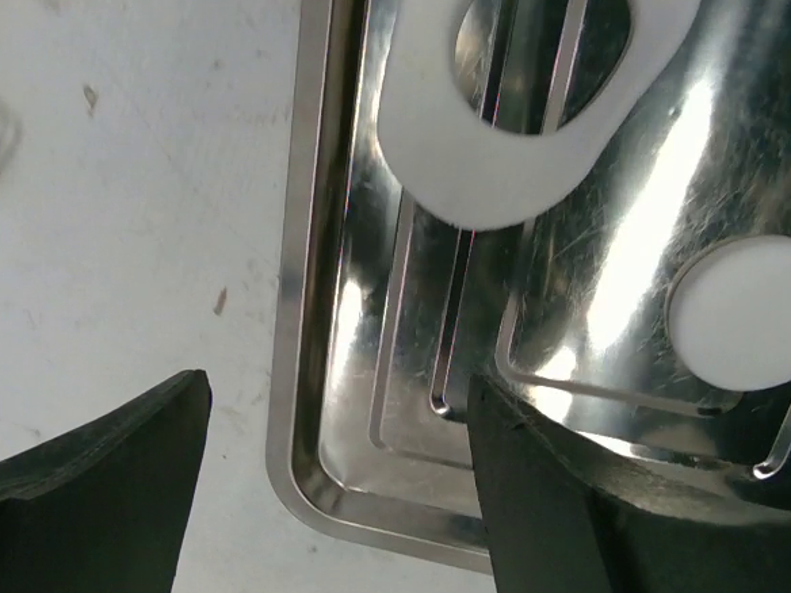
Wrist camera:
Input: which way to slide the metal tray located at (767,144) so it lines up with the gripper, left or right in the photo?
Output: left
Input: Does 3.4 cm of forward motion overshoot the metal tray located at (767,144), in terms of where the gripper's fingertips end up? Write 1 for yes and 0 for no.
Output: 0
